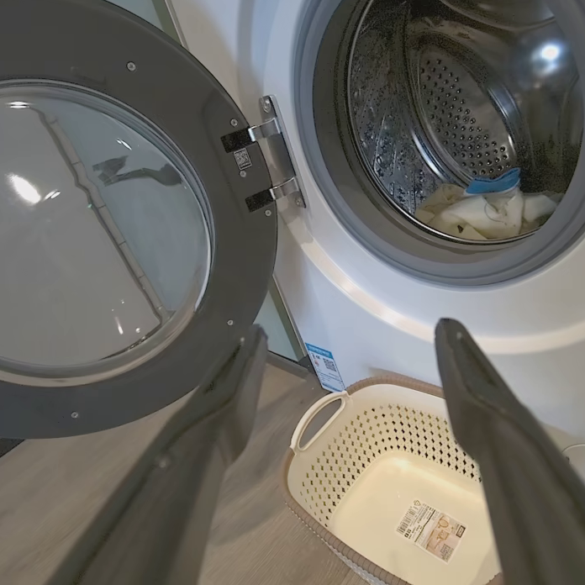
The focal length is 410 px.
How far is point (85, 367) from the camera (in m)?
0.45
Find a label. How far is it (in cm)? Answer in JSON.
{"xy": [430, 529], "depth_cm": 53.7}
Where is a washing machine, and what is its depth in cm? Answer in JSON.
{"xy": [79, 171], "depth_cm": 40.1}
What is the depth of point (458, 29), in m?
0.59
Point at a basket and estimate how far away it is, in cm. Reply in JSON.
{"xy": [382, 476], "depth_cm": 62.1}
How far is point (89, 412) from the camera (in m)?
0.46
